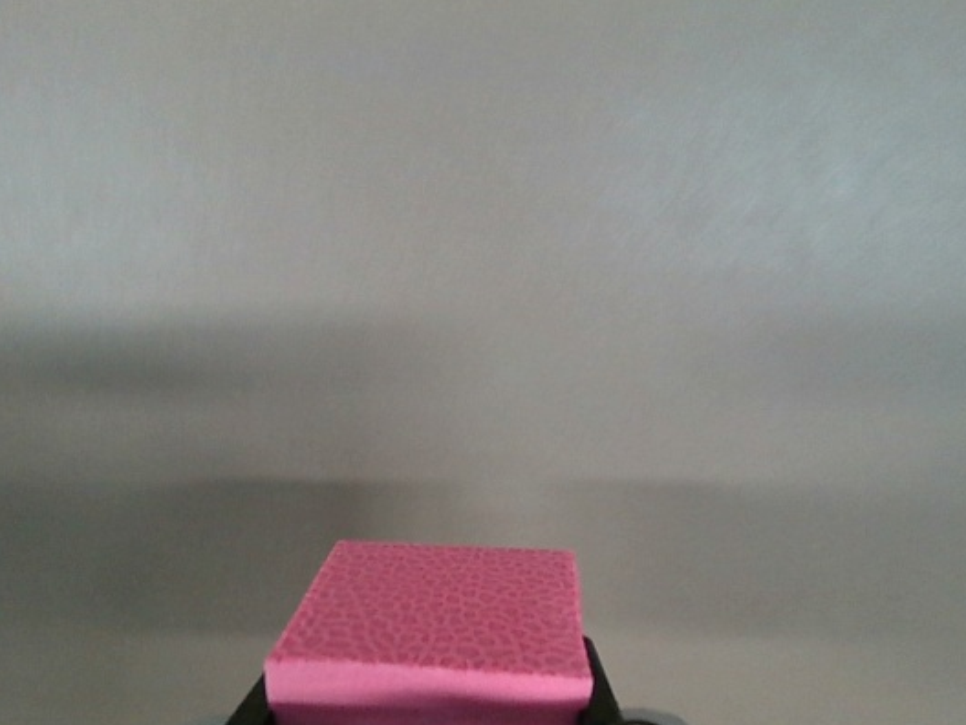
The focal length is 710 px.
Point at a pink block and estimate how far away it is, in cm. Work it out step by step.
Position in the image: (430, 676)
Edge pixels: (268, 693), (590, 693)
Span in pixels = 590 − 268 = 322 px
Real span ≈ 5.7 cm
Distance from the camera = focal length × real span ÷ span in pixels = 710 × 5.7 ÷ 322 = 12.6 cm
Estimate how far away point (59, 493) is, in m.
0.296
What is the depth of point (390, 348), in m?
0.281
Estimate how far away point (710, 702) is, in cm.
30.9
